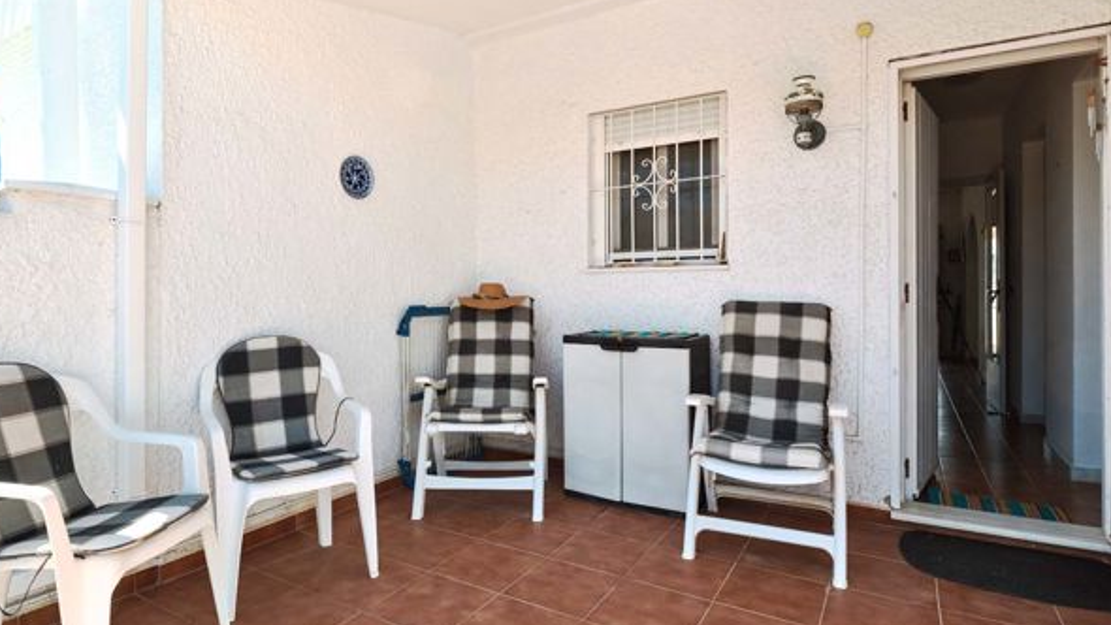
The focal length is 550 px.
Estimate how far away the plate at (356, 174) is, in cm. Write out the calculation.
Endpoints: (356, 154), (356, 199)
True size ≈ 23.2 cm
Size in pixels = 199 - 154 = 45 px
Distance from the camera = focal length × true size / size in pixels = 550 × 23.2 / 45 = 283.6 cm
